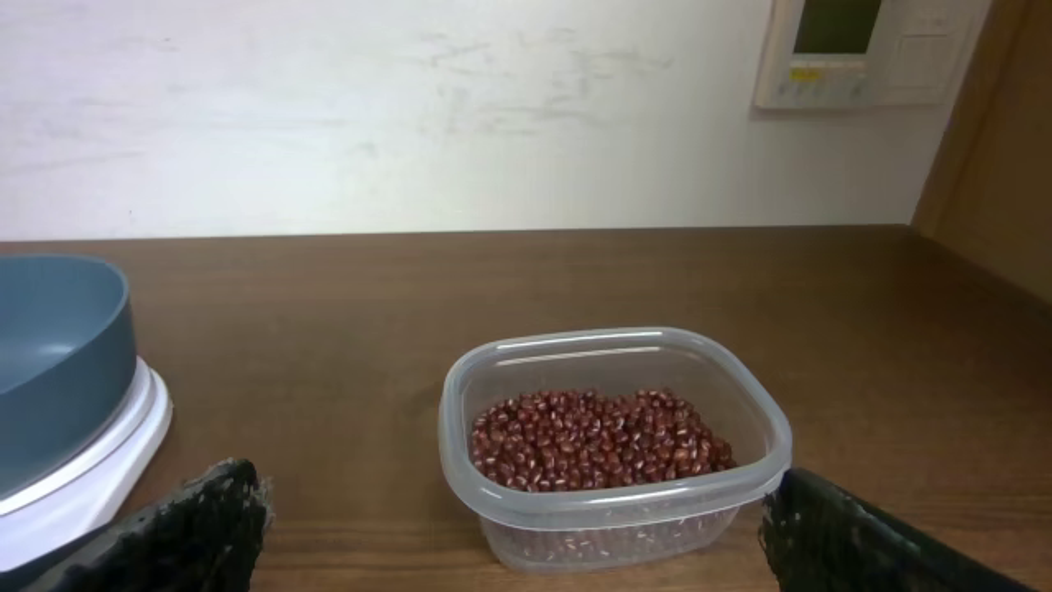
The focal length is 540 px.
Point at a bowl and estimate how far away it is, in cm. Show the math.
Location: (571, 531)
Opposite edges: (442, 468), (788, 425)
Size in pixels = sqrt((788 - 442)**2 + (468 - 425)**2) = 349 px
Real size ~ 15.9 cm
Distance from the camera = focal length * real size / size in pixels = 540 * 15.9 / 349 = 24.6 cm
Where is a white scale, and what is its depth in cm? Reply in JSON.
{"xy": [68, 504], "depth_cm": 26.3}
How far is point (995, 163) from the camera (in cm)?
57.4
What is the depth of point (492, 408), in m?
0.297
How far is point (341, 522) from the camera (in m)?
0.284
